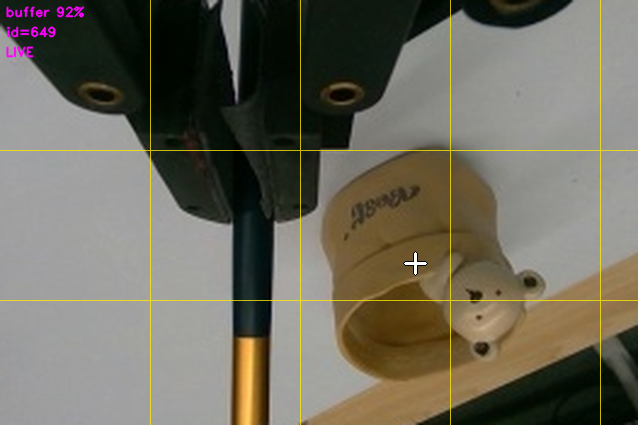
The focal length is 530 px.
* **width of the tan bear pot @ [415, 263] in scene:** 80 millimeters
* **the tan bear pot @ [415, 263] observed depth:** 202 millimeters
